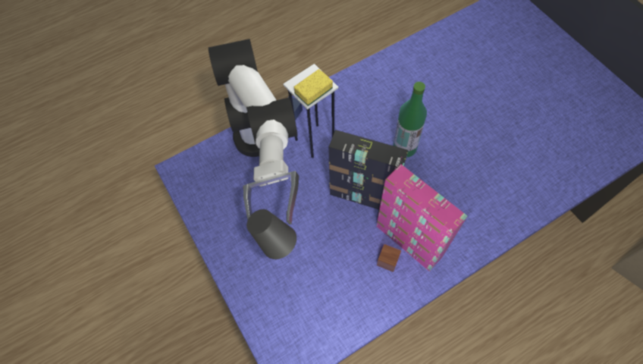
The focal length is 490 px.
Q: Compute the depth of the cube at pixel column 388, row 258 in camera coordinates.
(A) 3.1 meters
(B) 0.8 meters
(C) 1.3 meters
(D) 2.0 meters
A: C
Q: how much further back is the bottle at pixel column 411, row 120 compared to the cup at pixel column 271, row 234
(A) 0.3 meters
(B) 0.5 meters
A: A
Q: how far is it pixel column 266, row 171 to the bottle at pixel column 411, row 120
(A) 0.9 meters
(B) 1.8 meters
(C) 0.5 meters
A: C
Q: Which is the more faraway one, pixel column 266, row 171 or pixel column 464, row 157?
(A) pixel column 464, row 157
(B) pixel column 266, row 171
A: A
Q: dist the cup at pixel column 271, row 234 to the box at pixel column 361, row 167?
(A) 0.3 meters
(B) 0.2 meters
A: A
